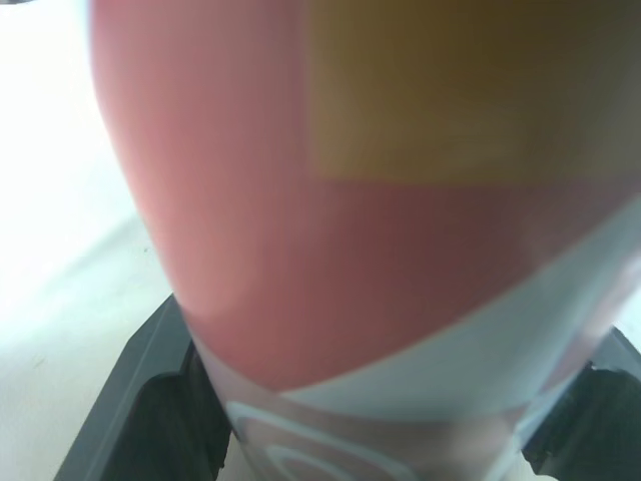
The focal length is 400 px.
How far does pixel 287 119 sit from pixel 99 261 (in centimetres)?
10.2

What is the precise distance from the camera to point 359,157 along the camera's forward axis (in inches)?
1.81

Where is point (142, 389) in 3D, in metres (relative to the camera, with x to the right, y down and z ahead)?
(-0.027, 0.023, 0.059)

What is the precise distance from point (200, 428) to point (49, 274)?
0.083m

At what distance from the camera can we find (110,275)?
11.8 centimetres

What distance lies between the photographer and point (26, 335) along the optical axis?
0.337 ft

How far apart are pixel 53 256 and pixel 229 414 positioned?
0.302 feet

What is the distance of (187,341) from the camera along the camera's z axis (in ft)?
0.214

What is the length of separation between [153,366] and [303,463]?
2.8 centimetres

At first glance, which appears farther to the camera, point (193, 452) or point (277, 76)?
point (193, 452)

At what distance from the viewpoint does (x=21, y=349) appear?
10.0 centimetres

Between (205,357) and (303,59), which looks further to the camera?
(205,357)

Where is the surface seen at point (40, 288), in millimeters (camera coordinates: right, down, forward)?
(-82, 14, 114)

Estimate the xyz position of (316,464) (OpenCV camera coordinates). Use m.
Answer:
(-0.001, 0.035, 0.061)

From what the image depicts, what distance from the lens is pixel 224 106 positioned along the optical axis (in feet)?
0.159

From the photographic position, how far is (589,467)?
0.062m

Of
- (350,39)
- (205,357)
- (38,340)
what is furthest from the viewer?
(38,340)

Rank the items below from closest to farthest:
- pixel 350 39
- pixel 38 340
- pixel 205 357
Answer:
pixel 350 39 → pixel 205 357 → pixel 38 340

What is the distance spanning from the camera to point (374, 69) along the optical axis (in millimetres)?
43

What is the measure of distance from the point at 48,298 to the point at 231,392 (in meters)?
0.080

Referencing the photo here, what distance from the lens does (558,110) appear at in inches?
1.75
